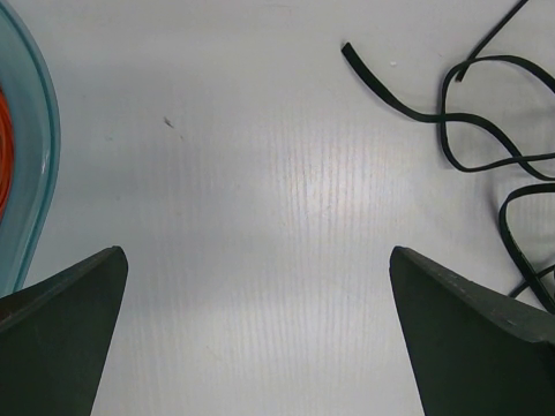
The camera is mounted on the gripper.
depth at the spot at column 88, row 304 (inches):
4.6
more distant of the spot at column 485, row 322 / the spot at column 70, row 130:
spot at column 70, row 130
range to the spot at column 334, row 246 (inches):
10.8
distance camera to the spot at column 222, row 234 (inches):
10.3
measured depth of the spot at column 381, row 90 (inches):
10.5
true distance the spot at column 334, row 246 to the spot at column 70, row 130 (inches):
6.5
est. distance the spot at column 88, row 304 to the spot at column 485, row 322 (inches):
3.7
